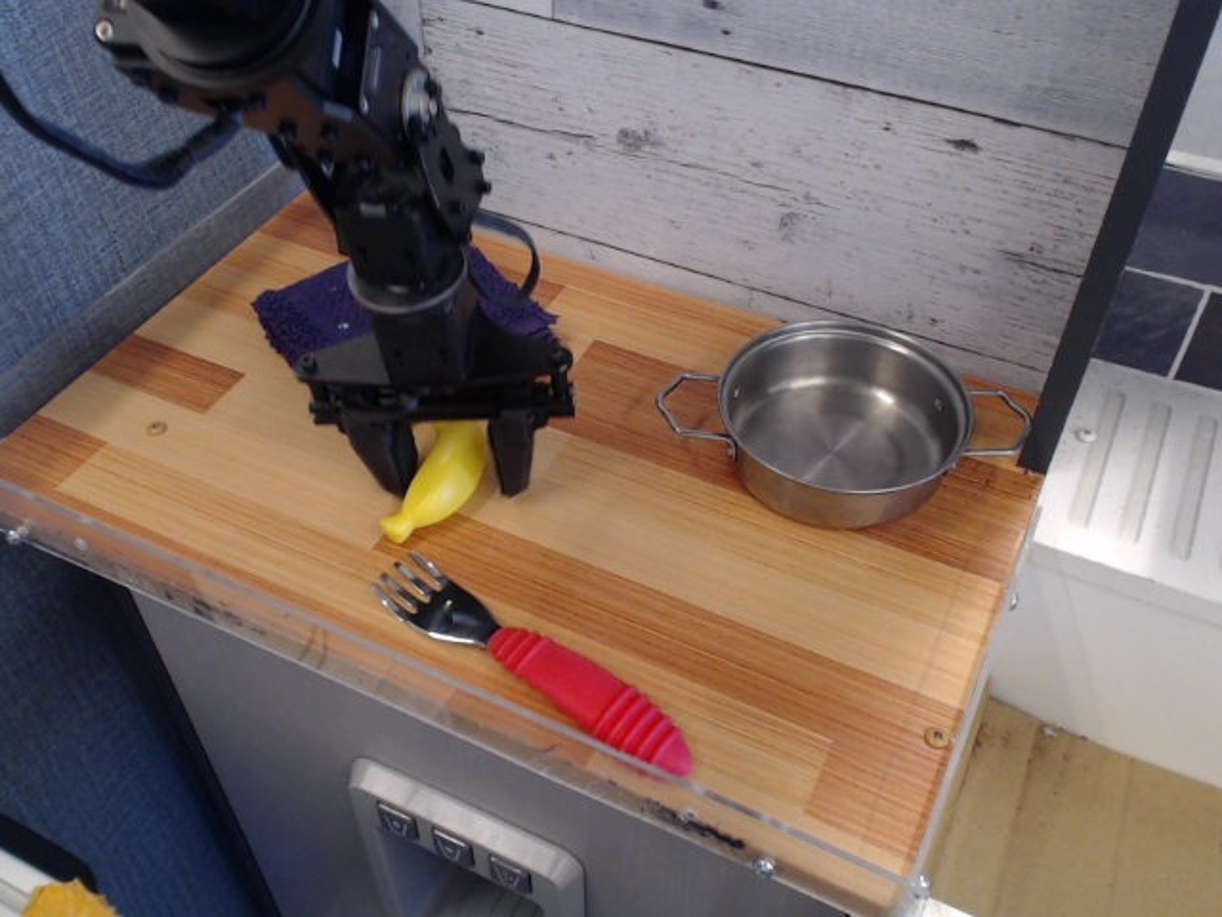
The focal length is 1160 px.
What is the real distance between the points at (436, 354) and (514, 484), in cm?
7.4
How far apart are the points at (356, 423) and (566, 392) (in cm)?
7.9
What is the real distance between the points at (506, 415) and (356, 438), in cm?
6.0
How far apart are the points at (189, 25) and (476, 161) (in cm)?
13.5
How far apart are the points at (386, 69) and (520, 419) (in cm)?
14.6
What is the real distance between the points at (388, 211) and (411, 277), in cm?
2.7
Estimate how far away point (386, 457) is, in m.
0.447
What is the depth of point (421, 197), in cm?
35.8
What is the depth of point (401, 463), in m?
0.458
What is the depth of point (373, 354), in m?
0.428
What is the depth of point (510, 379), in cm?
41.7
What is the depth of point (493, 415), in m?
0.429
